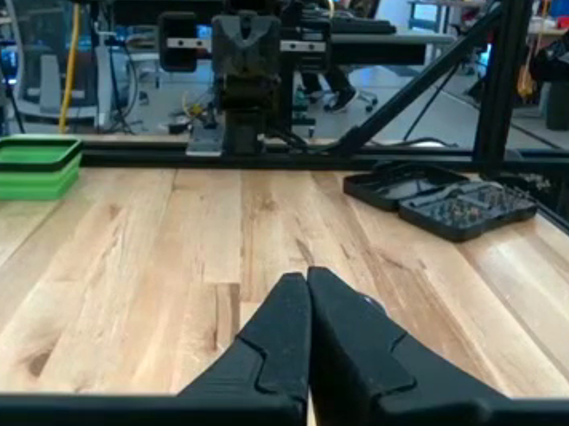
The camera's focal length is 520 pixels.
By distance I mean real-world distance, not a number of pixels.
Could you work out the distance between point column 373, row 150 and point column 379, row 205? Approximately 0.19 m
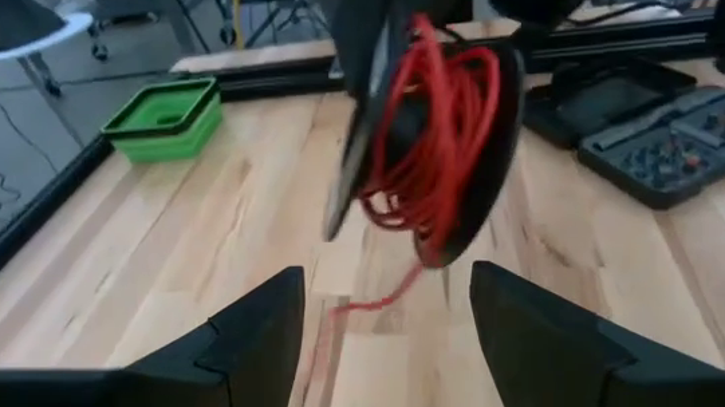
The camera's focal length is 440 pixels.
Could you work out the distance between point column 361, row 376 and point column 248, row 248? Approximately 0.16 m
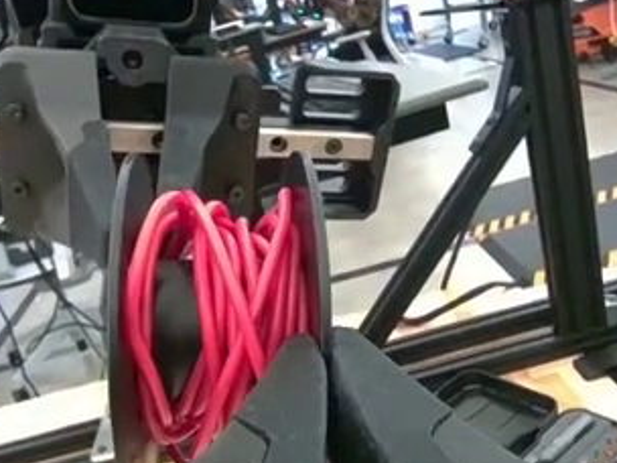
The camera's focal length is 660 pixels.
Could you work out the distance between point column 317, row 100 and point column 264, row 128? Approximately 0.02 m
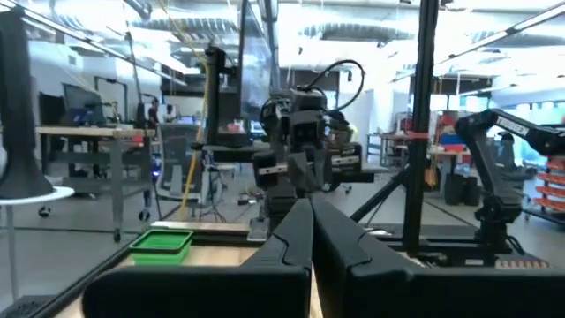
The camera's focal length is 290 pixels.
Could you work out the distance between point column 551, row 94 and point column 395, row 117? Approximately 2.45 m
